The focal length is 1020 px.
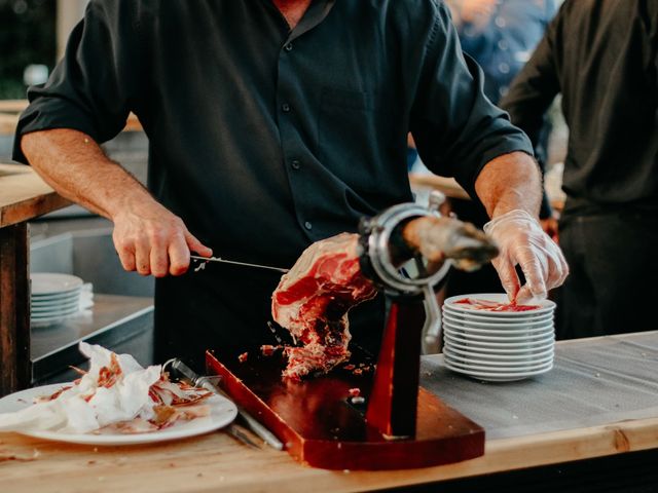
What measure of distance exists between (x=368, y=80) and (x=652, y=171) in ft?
5.14

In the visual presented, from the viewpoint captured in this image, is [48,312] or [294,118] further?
[48,312]

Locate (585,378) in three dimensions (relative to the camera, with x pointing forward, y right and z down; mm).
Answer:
(2232, 564, 290)

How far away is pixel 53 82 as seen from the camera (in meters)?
2.69

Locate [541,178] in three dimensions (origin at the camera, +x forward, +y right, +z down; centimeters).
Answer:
(278, 58, -19)

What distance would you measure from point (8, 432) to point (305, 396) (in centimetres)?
54

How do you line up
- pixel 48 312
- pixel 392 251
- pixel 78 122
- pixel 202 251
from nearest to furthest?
pixel 392 251, pixel 202 251, pixel 78 122, pixel 48 312

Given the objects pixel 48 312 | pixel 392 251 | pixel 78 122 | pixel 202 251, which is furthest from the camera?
pixel 48 312

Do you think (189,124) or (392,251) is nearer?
(392,251)

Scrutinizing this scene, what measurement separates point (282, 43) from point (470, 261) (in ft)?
4.22

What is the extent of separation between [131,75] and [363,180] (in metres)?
0.68

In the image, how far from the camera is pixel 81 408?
1.77 meters

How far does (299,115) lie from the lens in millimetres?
2688

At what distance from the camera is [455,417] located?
181cm

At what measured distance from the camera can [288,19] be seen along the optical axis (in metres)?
2.70

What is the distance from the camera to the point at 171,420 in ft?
5.99

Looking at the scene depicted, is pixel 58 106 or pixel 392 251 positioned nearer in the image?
pixel 392 251

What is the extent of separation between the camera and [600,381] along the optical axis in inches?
87.0

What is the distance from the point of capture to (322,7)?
106 inches

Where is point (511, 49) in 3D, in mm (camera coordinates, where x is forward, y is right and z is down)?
(6301, 1132, -1221)

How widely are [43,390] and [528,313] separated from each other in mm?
999

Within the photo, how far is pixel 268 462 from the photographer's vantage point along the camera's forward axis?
66.7 inches

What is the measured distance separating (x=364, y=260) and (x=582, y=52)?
8.69 feet
